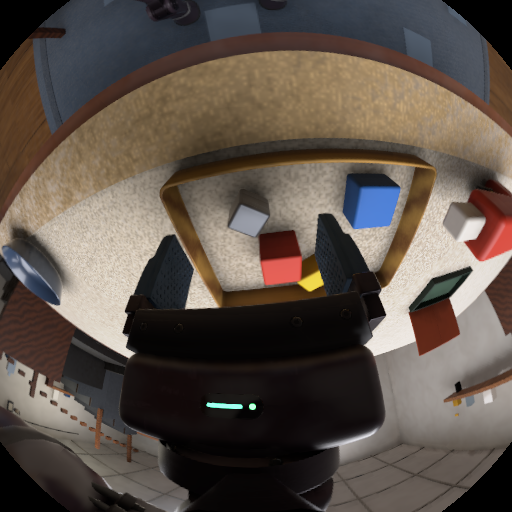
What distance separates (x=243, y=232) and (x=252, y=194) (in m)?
0.03

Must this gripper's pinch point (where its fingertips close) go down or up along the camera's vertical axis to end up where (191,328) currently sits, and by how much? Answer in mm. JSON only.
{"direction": "down", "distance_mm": 35}

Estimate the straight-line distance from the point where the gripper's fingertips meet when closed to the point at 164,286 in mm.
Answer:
62

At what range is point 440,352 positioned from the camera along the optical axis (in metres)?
1.73

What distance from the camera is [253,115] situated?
0.11m

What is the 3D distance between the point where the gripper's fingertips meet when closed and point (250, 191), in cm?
5.5

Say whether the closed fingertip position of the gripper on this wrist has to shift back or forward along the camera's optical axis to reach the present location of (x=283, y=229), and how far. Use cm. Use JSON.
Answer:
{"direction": "forward", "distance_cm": 5.8}

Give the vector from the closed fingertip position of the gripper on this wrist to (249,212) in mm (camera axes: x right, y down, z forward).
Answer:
(1, -25, 13)

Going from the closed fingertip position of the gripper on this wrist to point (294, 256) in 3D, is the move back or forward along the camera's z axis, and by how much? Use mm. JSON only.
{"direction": "forward", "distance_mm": 33}

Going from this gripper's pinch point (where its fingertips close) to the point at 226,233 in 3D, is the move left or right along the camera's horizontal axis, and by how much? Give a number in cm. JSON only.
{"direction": "left", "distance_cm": 2.4}

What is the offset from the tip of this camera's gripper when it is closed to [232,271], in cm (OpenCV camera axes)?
(-2.3, 2.7, 10.2)

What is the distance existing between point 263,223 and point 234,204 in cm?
2.9

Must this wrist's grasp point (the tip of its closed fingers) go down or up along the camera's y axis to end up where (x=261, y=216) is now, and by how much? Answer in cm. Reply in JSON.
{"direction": "up", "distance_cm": 2.3}

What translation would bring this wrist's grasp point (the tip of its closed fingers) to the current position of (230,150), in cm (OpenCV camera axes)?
(-1.4, -7.4, 0.0)

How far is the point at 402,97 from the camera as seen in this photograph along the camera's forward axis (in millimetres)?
82

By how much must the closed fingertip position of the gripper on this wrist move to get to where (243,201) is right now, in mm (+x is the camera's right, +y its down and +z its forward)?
(-4, -33, 9)

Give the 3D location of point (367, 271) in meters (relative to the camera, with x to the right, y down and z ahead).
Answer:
(0.051, 0.007, 0.077)

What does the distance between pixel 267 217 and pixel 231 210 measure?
0.108 ft

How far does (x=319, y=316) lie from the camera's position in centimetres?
6.0

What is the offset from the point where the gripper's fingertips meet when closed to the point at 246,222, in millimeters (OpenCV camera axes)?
(-2, -19, 19)
